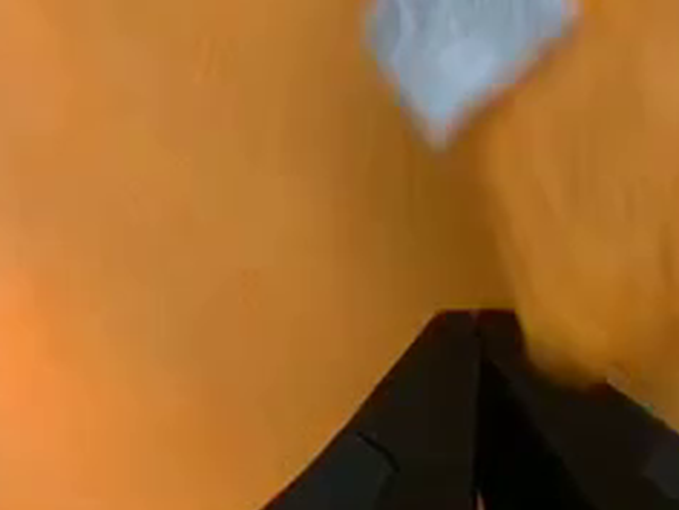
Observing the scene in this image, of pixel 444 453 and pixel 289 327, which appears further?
pixel 289 327

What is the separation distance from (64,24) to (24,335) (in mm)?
49

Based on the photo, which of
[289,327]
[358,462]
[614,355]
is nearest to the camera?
[358,462]

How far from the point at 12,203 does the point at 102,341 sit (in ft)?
0.09

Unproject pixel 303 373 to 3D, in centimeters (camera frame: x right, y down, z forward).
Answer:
(-0.5, 1.6, 13.0)

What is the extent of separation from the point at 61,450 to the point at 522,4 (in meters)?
0.10

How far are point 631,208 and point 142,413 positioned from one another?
80 mm

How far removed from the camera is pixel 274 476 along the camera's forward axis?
0.13 m

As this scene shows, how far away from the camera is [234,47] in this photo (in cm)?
13.3

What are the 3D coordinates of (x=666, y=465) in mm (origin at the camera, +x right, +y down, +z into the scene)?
(24, 15, 68)

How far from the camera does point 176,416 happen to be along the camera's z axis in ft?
0.46

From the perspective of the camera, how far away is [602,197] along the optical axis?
3.82 inches

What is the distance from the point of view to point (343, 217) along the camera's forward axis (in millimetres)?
126

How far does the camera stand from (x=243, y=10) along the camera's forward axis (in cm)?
13.2

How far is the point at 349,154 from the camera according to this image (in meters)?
0.12

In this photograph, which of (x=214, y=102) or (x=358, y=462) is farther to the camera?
(x=214, y=102)

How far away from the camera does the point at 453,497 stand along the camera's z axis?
6.4 cm

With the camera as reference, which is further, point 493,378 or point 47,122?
point 47,122

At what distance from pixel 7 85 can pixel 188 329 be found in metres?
0.05

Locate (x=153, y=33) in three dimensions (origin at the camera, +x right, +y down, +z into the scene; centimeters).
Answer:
(-2.8, -3.3, 13.9)

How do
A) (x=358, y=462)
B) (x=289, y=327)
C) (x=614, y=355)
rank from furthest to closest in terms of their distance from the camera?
(x=289, y=327) > (x=614, y=355) > (x=358, y=462)

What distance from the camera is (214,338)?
5.36 inches
